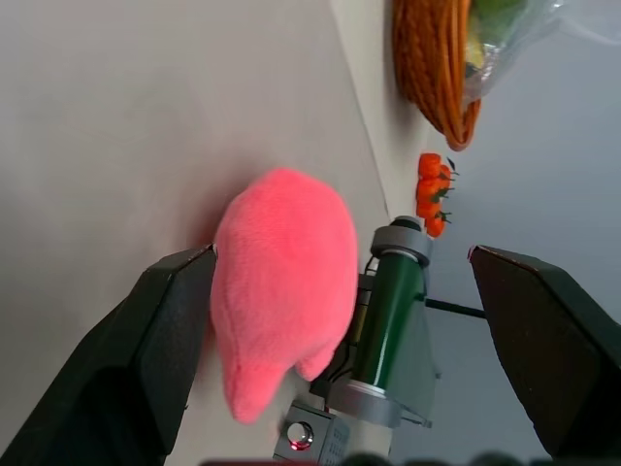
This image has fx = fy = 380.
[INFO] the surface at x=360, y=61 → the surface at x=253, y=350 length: 0.231 metres.
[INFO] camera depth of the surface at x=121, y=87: 0.109 metres.
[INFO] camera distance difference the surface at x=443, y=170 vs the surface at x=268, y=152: 0.512 metres.
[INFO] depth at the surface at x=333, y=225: 0.157 metres.
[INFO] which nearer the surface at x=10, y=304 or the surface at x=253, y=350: The surface at x=10, y=304.
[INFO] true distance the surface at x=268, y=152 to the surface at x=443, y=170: 0.581 metres.
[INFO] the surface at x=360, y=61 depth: 0.280 metres.
